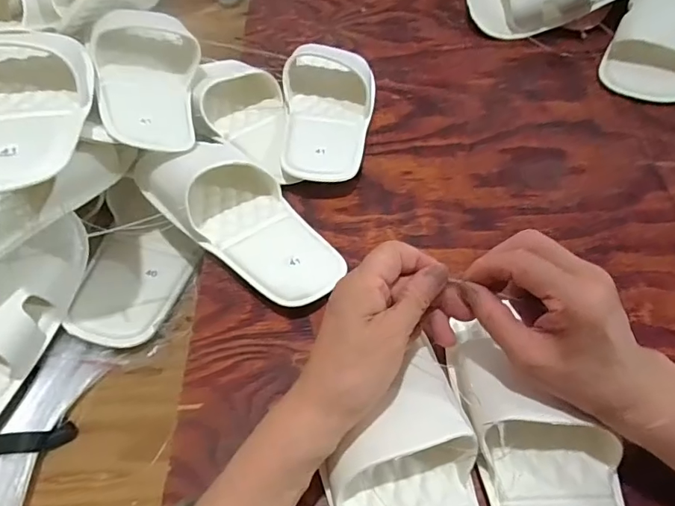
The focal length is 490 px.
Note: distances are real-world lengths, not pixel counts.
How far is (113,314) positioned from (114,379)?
0.188ft

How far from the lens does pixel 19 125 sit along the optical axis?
0.37 meters

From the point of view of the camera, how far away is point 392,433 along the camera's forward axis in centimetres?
30.0

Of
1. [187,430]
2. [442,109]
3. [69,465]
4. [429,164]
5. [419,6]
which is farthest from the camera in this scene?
[419,6]

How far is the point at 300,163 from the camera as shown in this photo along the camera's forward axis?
46.4 cm

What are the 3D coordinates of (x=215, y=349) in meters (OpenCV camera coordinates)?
(-0.095, 0.076, 0.386)

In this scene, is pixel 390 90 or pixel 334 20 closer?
pixel 390 90

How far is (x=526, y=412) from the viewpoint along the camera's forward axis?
11.09 inches

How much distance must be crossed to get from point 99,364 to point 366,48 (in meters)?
0.47

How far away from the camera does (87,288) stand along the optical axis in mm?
458

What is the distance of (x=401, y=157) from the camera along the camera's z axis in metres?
0.50

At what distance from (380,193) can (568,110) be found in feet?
0.80

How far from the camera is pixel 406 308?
0.29 meters

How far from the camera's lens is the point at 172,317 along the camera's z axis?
0.46 meters

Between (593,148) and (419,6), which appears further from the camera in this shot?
(419,6)

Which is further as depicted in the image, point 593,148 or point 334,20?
point 334,20

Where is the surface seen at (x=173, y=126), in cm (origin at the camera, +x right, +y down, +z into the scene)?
(-14.8, -11.5, 45.1)

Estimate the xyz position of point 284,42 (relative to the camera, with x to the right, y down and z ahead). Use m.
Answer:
(-0.070, -0.282, 0.657)

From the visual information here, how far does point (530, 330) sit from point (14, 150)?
0.35 m

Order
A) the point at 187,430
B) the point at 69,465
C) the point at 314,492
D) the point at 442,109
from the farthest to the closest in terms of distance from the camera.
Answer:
1. the point at 442,109
2. the point at 69,465
3. the point at 187,430
4. the point at 314,492

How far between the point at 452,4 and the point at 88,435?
688 millimetres

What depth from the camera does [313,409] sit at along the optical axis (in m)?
0.27

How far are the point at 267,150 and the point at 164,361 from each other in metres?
0.23
